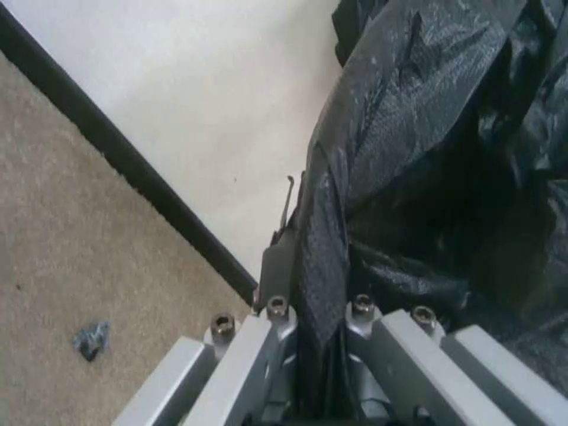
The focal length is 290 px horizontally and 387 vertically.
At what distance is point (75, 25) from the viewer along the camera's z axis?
37.5cm

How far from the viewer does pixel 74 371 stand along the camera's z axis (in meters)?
0.375

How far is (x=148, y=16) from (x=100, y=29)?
0.231 ft

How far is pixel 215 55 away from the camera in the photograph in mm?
387

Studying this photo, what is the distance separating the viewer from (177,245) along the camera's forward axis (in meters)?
0.559

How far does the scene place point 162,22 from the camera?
0.372m

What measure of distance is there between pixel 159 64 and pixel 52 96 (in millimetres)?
177

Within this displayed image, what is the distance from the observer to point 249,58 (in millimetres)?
383

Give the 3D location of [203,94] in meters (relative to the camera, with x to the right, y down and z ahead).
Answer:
(-0.119, -0.137, 0.419)

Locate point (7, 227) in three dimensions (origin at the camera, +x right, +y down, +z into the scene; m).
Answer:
(-0.350, 0.007, 0.357)

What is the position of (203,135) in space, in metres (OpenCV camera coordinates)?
(-0.129, -0.099, 0.456)

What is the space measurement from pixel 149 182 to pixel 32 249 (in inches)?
7.25

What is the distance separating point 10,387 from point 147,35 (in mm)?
357

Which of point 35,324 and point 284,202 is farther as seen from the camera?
point 284,202

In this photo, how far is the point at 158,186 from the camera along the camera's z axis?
1.689ft

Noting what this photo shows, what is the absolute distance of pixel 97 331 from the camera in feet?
1.346

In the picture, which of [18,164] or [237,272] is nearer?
[18,164]

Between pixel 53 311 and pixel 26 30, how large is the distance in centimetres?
29.5

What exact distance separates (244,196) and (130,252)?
20.5cm

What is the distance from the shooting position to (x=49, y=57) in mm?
404
